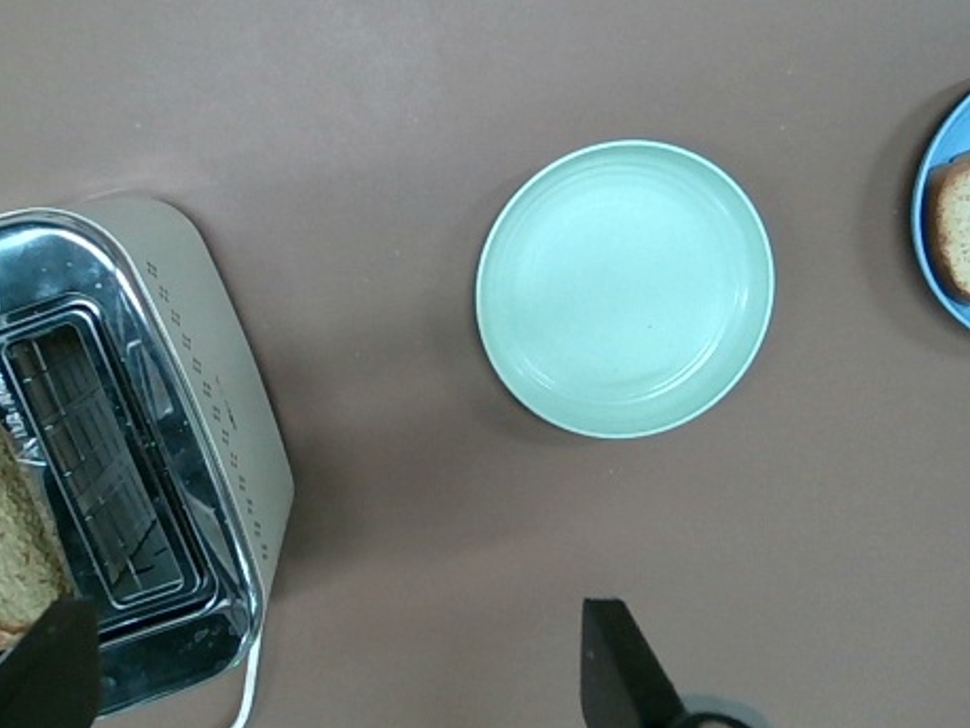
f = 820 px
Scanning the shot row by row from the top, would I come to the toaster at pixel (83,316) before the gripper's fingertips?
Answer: Yes.
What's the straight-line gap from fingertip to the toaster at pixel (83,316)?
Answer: Approximately 0.249 meters.
